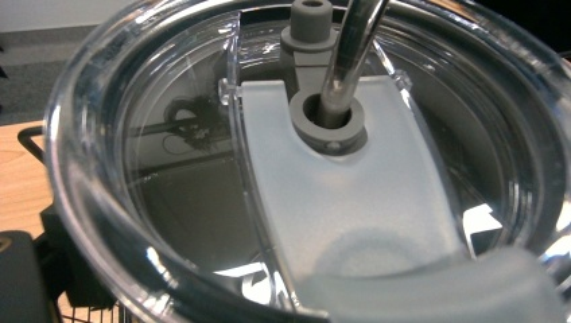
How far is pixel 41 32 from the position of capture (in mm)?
1396

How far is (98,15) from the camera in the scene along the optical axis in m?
1.408

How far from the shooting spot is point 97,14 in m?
1.401

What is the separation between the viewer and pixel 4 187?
0.234 metres

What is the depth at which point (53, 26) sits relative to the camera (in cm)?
136.9

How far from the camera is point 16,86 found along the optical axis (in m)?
1.178

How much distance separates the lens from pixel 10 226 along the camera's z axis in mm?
215

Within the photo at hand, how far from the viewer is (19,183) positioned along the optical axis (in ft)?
0.776

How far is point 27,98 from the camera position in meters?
1.142
